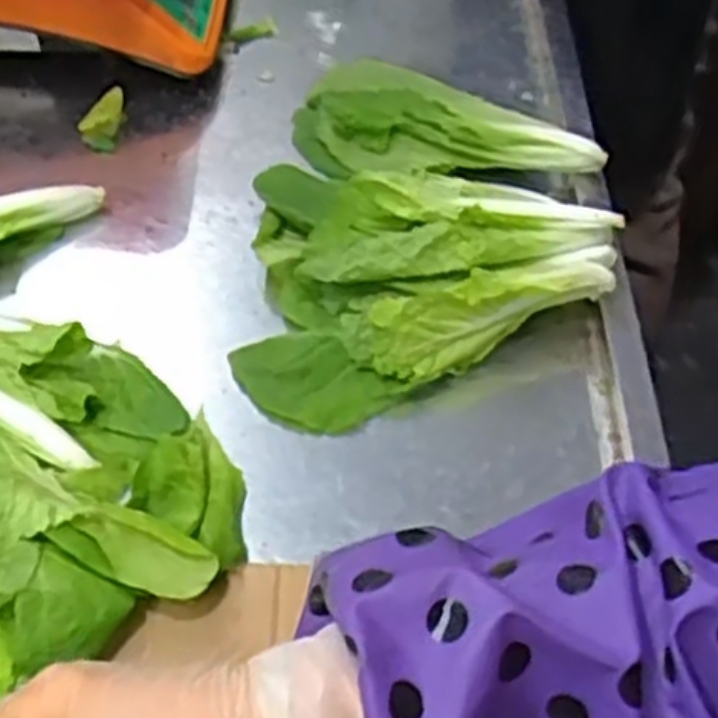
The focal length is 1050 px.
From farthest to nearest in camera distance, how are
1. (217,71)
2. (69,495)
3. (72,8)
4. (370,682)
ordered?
(217,71) → (72,8) → (69,495) → (370,682)

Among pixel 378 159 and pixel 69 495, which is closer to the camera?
pixel 69 495

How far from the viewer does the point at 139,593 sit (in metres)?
0.459

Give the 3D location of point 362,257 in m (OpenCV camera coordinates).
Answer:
(0.001, -0.054, 0.563)

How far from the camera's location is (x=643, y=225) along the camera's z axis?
43.80 inches

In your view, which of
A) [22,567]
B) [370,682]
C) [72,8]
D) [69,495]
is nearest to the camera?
[370,682]

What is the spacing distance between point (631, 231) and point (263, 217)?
596 mm

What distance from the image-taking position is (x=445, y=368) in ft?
1.843

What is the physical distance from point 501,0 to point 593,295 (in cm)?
29.1

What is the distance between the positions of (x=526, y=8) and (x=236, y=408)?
385 mm

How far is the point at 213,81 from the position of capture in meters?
0.707

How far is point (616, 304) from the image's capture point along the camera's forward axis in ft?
1.939

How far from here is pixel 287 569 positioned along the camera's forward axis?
0.495 m

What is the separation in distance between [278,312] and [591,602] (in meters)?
0.310

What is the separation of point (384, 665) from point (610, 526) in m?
0.092

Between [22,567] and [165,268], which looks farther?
[165,268]

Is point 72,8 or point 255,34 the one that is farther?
point 255,34

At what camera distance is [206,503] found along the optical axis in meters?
0.503

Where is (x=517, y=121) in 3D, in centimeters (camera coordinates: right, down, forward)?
(9.6, -14.5, 65.3)

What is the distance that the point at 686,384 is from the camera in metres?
1.449

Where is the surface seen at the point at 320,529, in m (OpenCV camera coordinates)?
(-0.020, 0.085, 0.518)

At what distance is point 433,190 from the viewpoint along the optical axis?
2.014 feet

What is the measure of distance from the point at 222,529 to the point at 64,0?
34.6 cm
